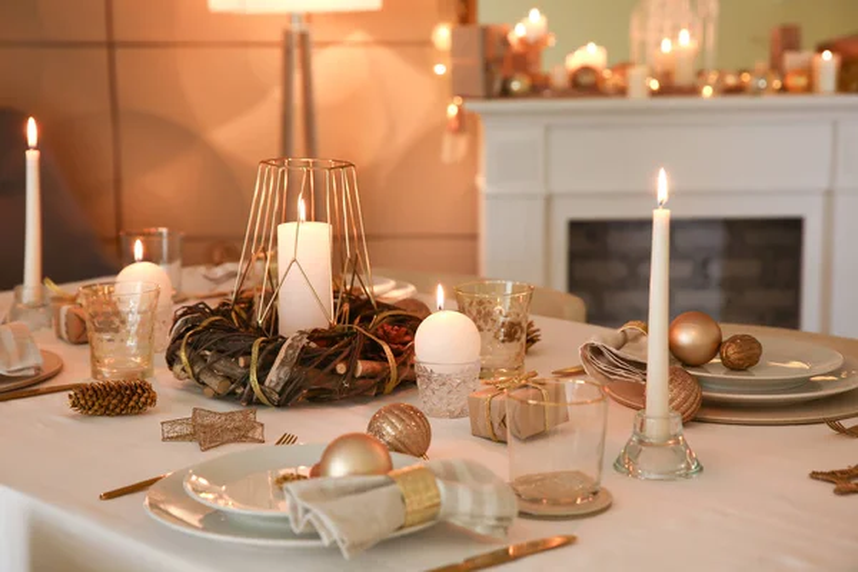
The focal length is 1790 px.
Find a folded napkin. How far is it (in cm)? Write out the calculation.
Location: (386, 508)
Edge pixels: (289, 514), (512, 496)
Apparent size = √((512 - 289)² + (514 - 496)²) = 224 px
Actual size ≈ 17.7 cm
Distance = focal length · actual size / apparent size = 1790 · 17.7 / 224 = 141.4 cm
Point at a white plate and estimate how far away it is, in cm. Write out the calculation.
Location: (238, 525)
Edge pixels: (149, 511), (429, 525)
Apparent size = √((429 - 149)² + (525 - 511)²) = 280 px
Actual size ≈ 23.1 cm
Distance = focal length · actual size / apparent size = 1790 · 23.1 / 280 = 147.7 cm
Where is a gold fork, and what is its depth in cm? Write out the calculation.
Location: (160, 476)
Edge pixels: (99, 498), (296, 436)
Apparent size = √((296 - 99)² + (498 - 436)²) = 207 px
Actual size ≈ 19.9 cm
Distance = focal length · actual size / apparent size = 1790 · 19.9 / 207 = 172.1 cm
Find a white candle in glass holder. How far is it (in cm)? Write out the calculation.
Location: (658, 306)
Edge pixels: (658, 432), (661, 169)
Apparent size = √((661 - 658)² + (432 - 169)²) = 263 px
Actual size ≈ 23.1 cm
Distance = focal length · actual size / apparent size = 1790 · 23.1 / 263 = 157.2 cm
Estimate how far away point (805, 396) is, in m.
1.81
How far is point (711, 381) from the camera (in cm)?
186.0
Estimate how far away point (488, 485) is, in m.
1.44
